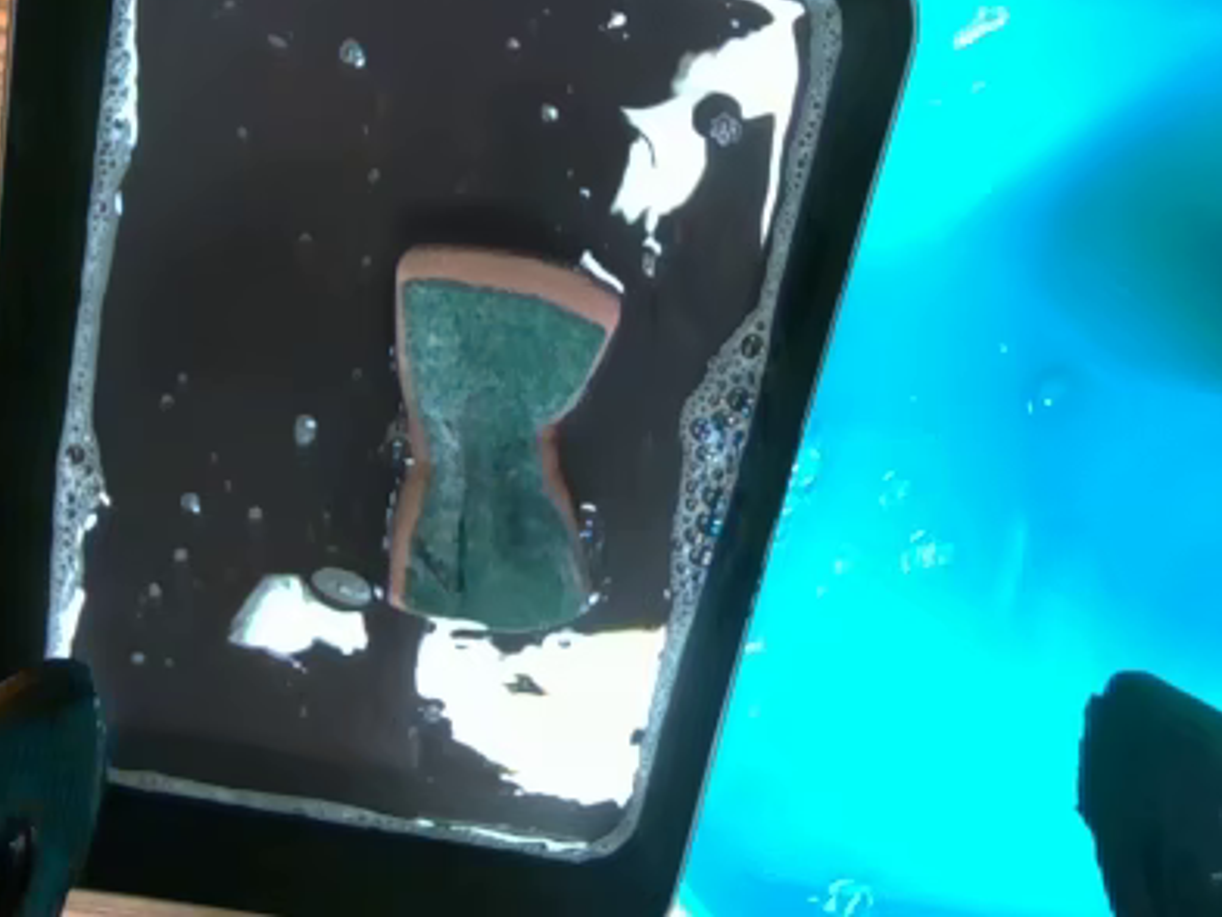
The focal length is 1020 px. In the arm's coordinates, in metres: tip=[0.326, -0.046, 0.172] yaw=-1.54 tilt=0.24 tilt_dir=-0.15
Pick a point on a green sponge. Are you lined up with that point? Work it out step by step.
Green sponge: pixel (506, 319)
Where the gripper would land: (563, 360)
Gap right in the image ≈ -0.014 m
Gap up in the image ≈ 0.009 m
Image right, in the arm's axes = (cos(yaw), sin(yaw)) = (cos(-1.54), sin(-1.54)) = (0.031, -1.000)
Image up, in the arm's axes = (-sin(yaw), cos(yaw)) = (1.000, 0.031)
Move = gap right * image right + gap up * image up = -0.014 * (0.031, -1.000) + 0.009 * (1.000, 0.031) = (0.009, 0.014) m
New position = tip + move = (0.326, -0.046) + (0.009, 0.014) = (0.335, -0.032) m
Distance to move = sqrt(0.009^2 + 0.014^2) = 0.017 m
Lined up (within 0.02 m)? 0.017 < 0.02, so yes
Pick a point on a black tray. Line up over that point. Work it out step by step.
Black tray: pixel (179, 849)
Where the gripper would land: (563, 360)
Gap right in the image ≈ -0.105 m
Gap up in the image ≈ -0.141 m
Image right, in the arm's axes = (cos(yaw), sin(yaw)) = (cos(-1.54), sin(-1.54)) = (0.031, -1.000)
Image up, in the arm's axes = (-sin(yaw), cos(yaw)) = (1.000, 0.031)
Move = gap right * image right + gap up * image up = -0.105 * (0.031, -1.000) + (-0.141) * (1.000, 0.031) = (-0.144, 0.101) m
New position = tip + move = (0.326, -0.046) + (-0.144, 0.101) = (0.182, 0.055) m
Distance to move = sqrt((-0.144)^2 + 0.101^2) = 0.176 m
Lined up before moving (within 0.02 m)? 0.176 >= 0.02, so no
